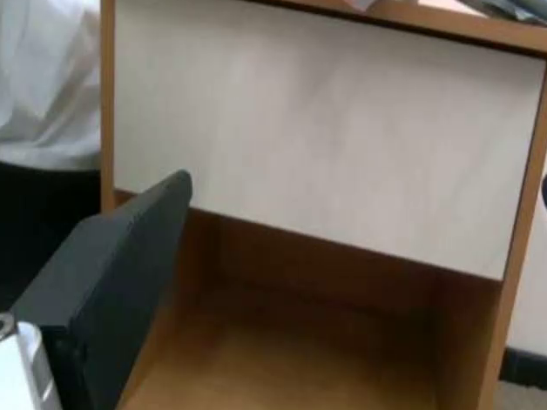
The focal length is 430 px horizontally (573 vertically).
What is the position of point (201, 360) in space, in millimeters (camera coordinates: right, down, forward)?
(-94, 156, 597)

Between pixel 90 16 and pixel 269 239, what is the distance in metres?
0.395

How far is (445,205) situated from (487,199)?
0.113 ft

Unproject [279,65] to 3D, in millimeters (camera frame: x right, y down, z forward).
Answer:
(5, -88, 357)

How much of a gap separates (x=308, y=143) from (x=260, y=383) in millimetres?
301

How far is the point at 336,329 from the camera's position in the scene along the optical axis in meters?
0.677

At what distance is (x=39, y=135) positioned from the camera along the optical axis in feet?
1.398

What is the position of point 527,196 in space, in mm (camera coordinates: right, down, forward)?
(211, -5, 331)

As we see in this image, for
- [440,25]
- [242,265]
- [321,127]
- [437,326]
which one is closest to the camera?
[440,25]

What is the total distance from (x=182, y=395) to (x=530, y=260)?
0.550m

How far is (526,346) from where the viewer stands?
688 mm

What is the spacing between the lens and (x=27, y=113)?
1.328 ft

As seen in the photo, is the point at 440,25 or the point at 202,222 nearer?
the point at 440,25

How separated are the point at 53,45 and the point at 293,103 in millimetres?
232

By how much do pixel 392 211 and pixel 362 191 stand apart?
29 mm

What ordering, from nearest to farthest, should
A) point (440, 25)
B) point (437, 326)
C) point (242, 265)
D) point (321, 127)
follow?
point (440, 25), point (321, 127), point (437, 326), point (242, 265)

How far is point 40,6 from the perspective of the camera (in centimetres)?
39.9

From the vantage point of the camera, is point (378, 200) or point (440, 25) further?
point (378, 200)

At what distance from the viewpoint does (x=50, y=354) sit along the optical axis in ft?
0.259

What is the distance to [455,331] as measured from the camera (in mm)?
509

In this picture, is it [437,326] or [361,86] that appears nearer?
[361,86]

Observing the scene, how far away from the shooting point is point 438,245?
36.1cm

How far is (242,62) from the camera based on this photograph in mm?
364
